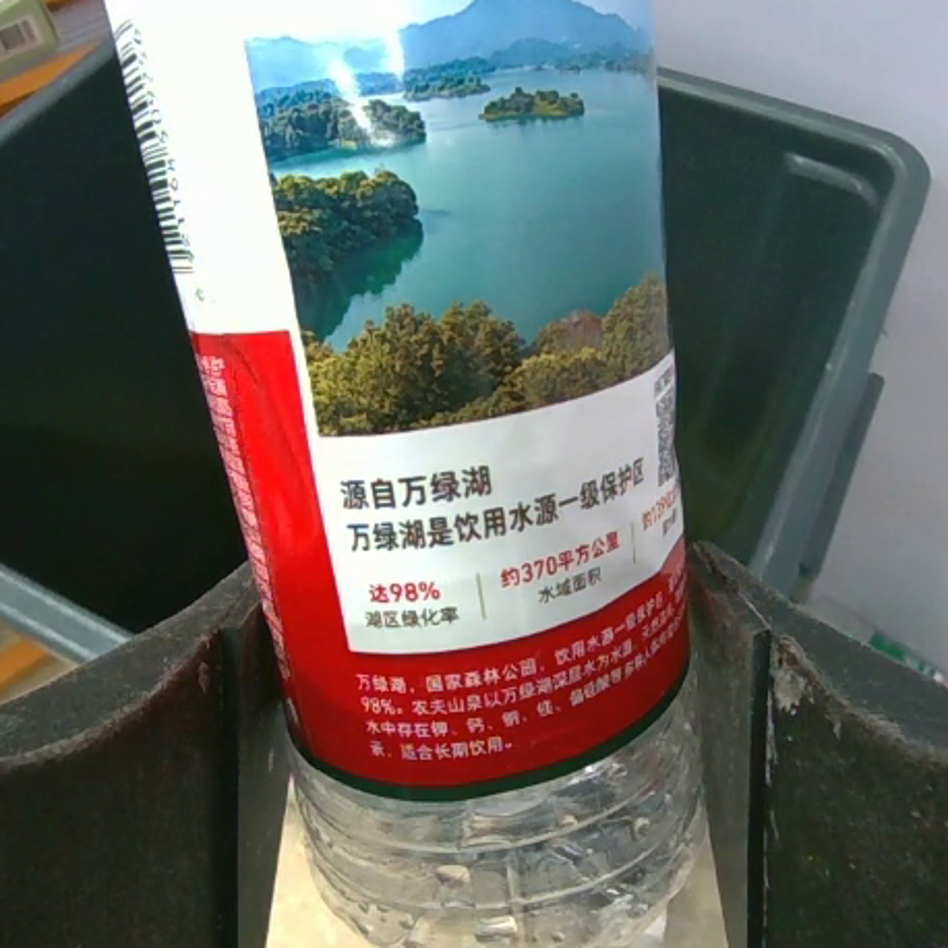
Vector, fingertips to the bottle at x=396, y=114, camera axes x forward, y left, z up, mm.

[-69, 9, 47]

